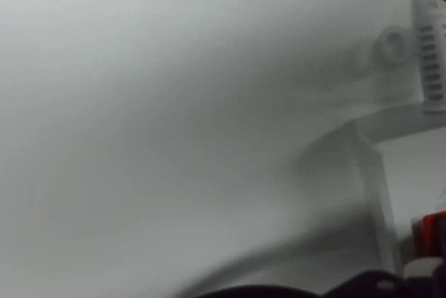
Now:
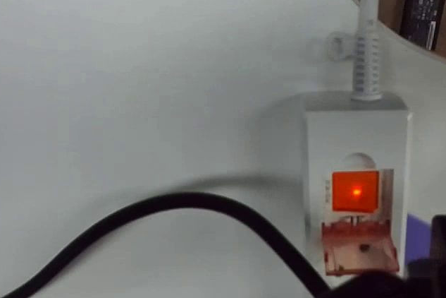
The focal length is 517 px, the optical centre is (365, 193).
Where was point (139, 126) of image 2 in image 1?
[149, 203]
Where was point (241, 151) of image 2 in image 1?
[286, 209]
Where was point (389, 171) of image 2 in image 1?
out of view
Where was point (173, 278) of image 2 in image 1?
out of view
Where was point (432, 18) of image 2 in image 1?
hidden
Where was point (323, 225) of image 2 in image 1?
hidden
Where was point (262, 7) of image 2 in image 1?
[285, 13]
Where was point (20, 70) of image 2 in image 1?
out of view
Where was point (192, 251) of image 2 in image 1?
out of view
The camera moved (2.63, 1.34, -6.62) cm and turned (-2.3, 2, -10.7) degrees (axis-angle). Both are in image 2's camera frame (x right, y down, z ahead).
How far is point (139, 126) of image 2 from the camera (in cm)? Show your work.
Same point in image 1: (149, 203)
Lens distortion: small
With the camera's turn undone = (149, 203) rotated by (2.3, -2, 10.7) degrees = (131, 140)
Shift in y = 140 - 126 = 14 px
Pixels from centre = 140 - 193 = -53 px
Depth = (focal length × move down - pixels from centre × move ahead) / shift = (517 × 1.34 - (-53) × (-6.62)) / 14 = (692.78 - 350.86) / 14 = 341.92 / 14 = 24.4 cm
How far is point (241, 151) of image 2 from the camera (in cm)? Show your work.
Same point in image 1: (286, 209)
Lens distortion: small
With the camera's turn undone = (286, 209) rotated by (2.3, -2, 10.7) degrees = (268, 172)
Shift in x = 268 - 241 = 27 px
Pixels from centre = 268 - 365 = -97 px
Depth = (focal length × move right - pixels from centre × move ahead) / shift = (517 × 2.63 - (-97) × (-6.62)) / 27 = (1359.71 - 642.14) / 27 = 717.57 / 27 = 26.6 cm
